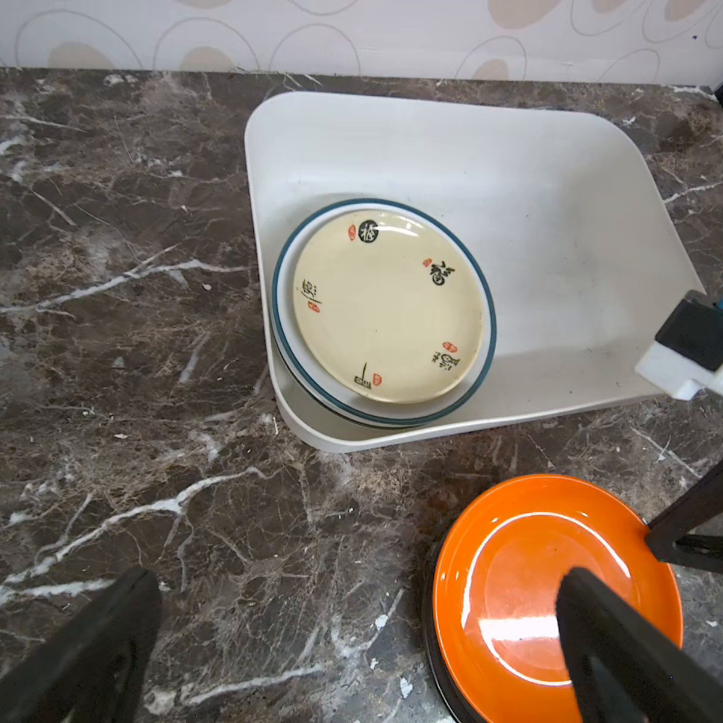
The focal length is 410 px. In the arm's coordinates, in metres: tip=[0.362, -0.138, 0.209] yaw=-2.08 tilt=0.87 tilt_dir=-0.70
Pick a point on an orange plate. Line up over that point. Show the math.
Orange plate: at (541, 525)
Going straight down, the gripper lands at: (289, 558)
Offset right in the image ≈ 0.179 m
Offset up in the image ≈ 0.018 m
Image right, in the arm's axes = (cos(yaw), sin(yaw)) = (cos(-2.08), sin(-2.08)) = (-0.487, -0.873)
Image up, in the arm's axes = (-sin(yaw), cos(yaw)) = (0.873, -0.487)
Move = offset right × image right + offset up × image up = 0.179 × (-0.487, -0.873) + 0.018 × (0.873, -0.487) = (-0.071, -0.165) m
Target = tip + move = (0.362, -0.138) + (-0.071, -0.165) = (0.291, -0.303) m
Distance to move = √((-0.071)² + (-0.165)²) = 0.180 m
Already lined up (within 0.02 m)? 0.180 ≥ 0.02, so no
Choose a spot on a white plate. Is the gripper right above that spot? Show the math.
White plate: at (372, 413)
Going straight down, the gripper lands at: (289, 558)
Offset right in the image ≈ 0.048 m
Offset up in the image ≈ 0.086 m
Image right, in the arm's axes = (cos(yaw), sin(yaw)) = (cos(-2.08), sin(-2.08)) = (-0.487, -0.873)
Image up, in the arm's axes = (-sin(yaw), cos(yaw)) = (0.873, -0.487)
Move = offset right × image right + offset up × image up = 0.048 × (-0.487, -0.873) + 0.086 × (0.873, -0.487) = (0.052, -0.084) m
Target = tip + move = (0.362, -0.138) + (0.052, -0.084) = (0.414, -0.222) m
Distance to move = √(0.052² + (-0.084)²) = 0.099 m
Lined up (within 0.02 m)? 0.099 ≥ 0.02, so no
